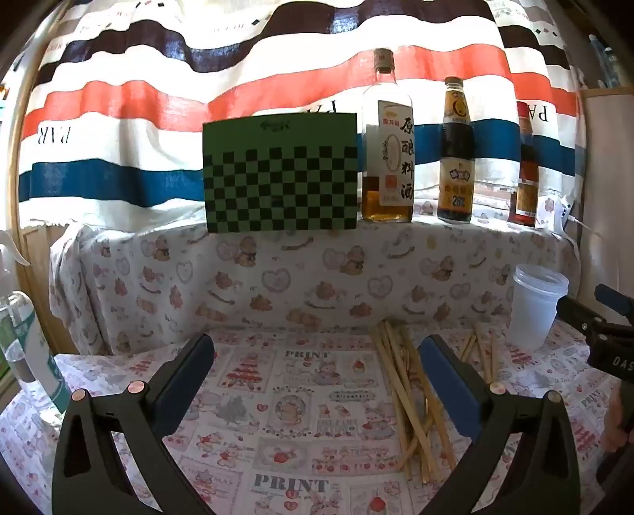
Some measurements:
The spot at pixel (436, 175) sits 34.2cm from the camera.
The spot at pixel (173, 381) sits 6.5cm from the camera.
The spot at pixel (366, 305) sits 31.7cm from the camera.
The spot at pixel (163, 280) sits 30.8cm from the camera.
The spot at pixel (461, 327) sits 31.7cm from the camera.
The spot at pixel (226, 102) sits 28.6cm from the camera.
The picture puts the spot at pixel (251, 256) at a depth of 29.3cm.
